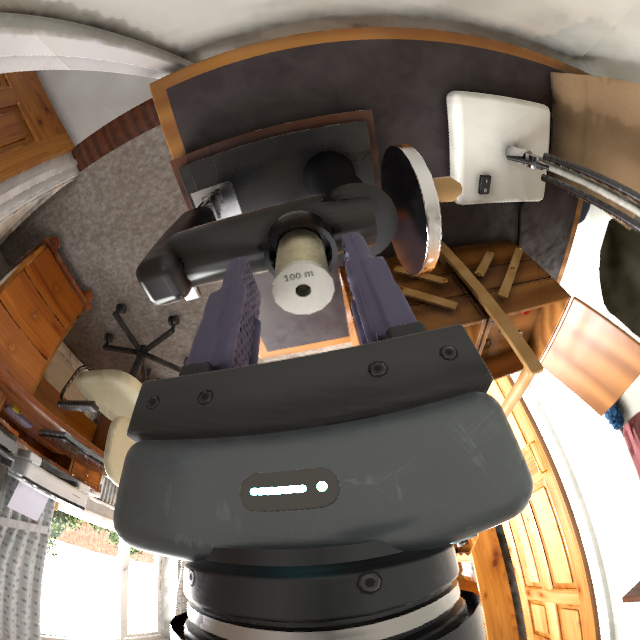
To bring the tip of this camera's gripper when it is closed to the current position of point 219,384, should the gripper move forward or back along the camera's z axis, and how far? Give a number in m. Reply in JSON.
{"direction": "back", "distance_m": 0.083}

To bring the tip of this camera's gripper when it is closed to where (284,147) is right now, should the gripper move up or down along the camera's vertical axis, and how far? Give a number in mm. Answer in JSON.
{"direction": "up", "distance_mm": 167}

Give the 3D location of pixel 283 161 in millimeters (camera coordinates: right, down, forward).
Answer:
(-42, -183, 285)

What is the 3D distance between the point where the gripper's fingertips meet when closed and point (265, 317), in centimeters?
35.4

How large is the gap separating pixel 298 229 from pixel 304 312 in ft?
0.171

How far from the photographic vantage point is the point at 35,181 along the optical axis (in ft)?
1.656

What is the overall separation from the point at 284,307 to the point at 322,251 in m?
0.038

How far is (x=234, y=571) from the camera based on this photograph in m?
0.030

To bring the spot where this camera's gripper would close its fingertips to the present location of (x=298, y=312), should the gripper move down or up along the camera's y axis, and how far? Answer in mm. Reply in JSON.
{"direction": "down", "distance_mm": 25}

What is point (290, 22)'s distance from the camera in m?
0.211

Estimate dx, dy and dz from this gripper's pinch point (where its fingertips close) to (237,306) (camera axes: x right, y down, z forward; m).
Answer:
(-0.022, 0.024, -0.040)

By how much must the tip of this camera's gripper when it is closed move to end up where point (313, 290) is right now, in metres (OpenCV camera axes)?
(0.009, 0.015, -0.014)

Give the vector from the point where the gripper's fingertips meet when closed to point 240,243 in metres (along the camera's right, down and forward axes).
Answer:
(-0.040, -0.020, 0.021)

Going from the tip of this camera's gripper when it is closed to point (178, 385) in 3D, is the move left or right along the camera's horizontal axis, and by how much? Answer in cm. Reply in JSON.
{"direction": "left", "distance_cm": 2.8}

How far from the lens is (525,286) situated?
323 millimetres

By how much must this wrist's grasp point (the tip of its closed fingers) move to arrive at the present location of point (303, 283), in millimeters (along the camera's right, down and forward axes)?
(4, 12, -17)

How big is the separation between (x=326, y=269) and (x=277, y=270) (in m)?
0.025

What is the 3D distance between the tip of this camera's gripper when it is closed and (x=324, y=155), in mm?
200

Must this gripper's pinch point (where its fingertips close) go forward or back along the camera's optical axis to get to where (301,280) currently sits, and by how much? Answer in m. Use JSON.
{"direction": "back", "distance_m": 0.018}

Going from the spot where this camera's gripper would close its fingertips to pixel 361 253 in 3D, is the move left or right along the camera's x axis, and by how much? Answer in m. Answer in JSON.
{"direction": "right", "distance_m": 0.030}
